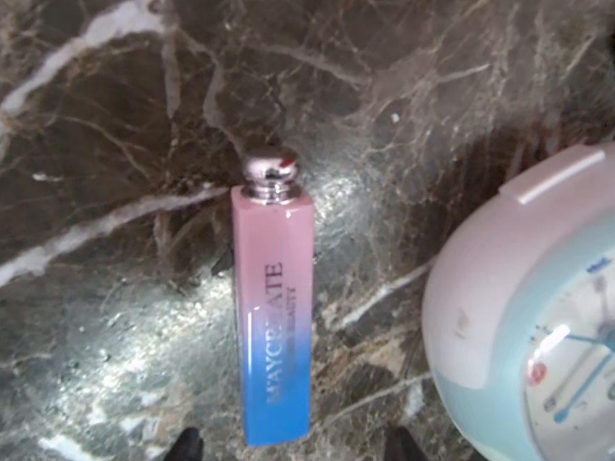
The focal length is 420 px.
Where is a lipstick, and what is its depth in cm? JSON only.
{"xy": [272, 315], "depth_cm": 11.1}
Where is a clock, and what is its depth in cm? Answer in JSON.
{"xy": [590, 309], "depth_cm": 12.6}
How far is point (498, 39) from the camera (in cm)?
12.8
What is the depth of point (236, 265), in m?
0.109
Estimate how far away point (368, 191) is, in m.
0.131
